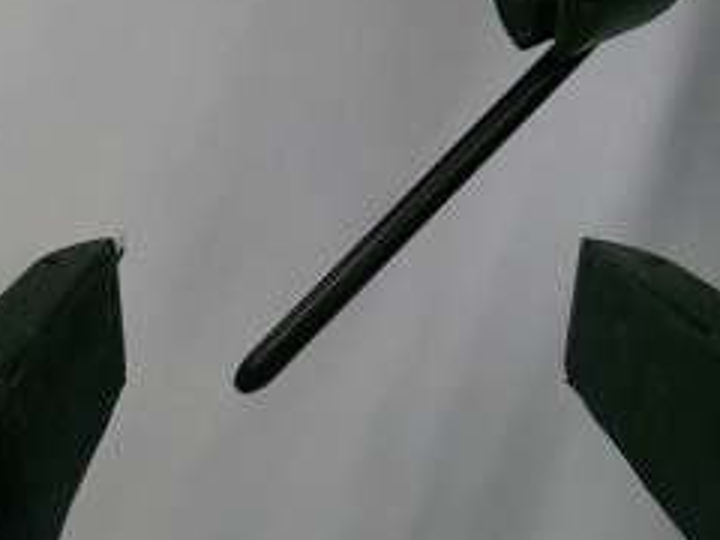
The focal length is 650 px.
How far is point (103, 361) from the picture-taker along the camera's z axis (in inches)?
3.49

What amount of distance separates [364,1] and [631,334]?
0.635 ft

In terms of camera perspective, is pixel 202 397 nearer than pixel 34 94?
Yes

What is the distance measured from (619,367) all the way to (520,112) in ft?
0.15

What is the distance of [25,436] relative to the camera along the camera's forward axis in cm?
6.5

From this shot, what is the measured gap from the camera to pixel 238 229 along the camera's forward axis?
231mm

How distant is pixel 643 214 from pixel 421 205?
97 millimetres

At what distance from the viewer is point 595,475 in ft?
0.54

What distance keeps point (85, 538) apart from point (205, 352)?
74 millimetres

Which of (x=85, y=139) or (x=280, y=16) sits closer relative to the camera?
(x=280, y=16)

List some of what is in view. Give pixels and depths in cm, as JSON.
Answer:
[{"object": "stick", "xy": [394, 229], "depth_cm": 10.9}]

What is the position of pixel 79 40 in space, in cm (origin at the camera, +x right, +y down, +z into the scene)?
(-14.0, -11.5, 30.7)

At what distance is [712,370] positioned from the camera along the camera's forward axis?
0.07 meters

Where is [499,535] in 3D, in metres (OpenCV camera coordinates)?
(0.034, 0.065, 0.169)

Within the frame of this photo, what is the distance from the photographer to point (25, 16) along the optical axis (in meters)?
0.33

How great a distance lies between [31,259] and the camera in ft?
0.88

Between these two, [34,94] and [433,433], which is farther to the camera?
[34,94]

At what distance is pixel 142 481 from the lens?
21.0cm
